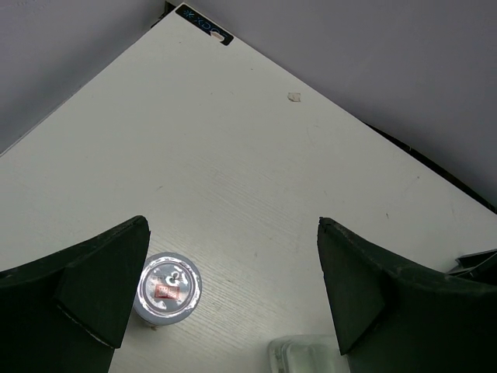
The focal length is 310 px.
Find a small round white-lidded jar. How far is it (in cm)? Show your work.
Position in the image: (169, 285)
Edges: (160, 325), (178, 254)
Apparent span = √((178 - 160)² + (325 - 254)²) = 73 px
Real span ≈ 6.0 cm
Distance = focal length × real span / apparent span = 310 × 6.0 / 73 = 25.5 cm
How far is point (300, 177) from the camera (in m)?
0.488
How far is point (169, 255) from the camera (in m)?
0.274
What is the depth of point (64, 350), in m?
0.081
